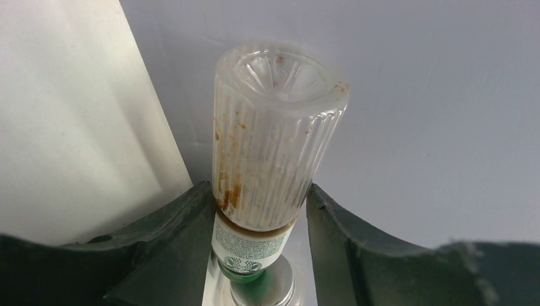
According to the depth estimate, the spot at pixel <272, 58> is 11 cm from the camera.
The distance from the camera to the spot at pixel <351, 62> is 12 cm.
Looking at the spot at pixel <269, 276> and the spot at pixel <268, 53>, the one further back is the spot at pixel <269, 276>.
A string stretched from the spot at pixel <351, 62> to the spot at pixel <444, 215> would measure 14 cm.
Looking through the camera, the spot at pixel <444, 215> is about 19 cm away.
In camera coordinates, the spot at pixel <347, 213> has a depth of 10 cm.
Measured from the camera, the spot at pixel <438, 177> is 16 cm away.
